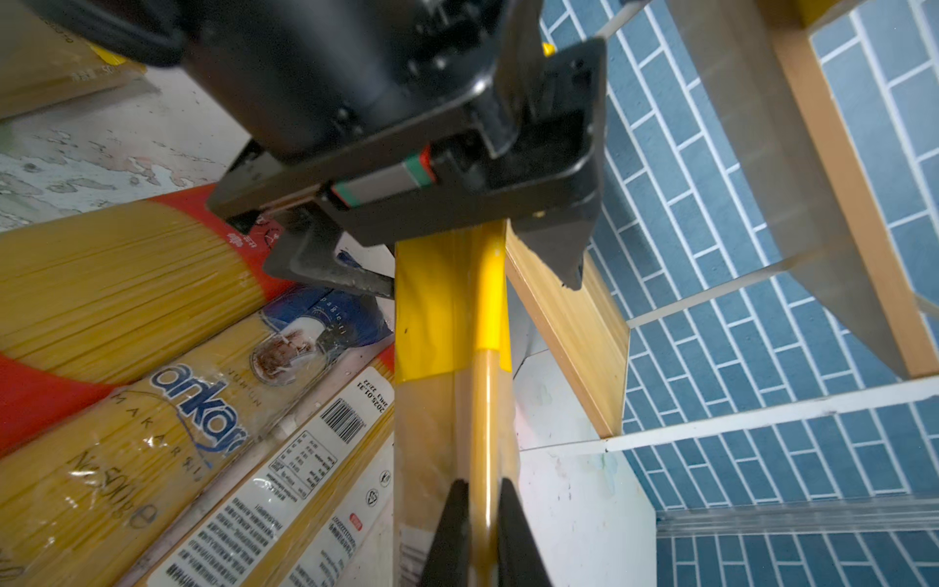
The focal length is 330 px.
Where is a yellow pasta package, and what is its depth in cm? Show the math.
Location: (275, 536)
Opposite edges: (262, 463), (351, 556)
Span in pixels = √((351 - 262)² + (556 - 463)²) = 129 px
Physical span ≈ 8.0 cm
Distance from the camera = focal length × physical span / span in pixels = 330 × 8.0 / 129 = 20.5 cm
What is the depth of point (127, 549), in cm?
14.9
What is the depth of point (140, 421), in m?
0.164
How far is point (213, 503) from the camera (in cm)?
18.5
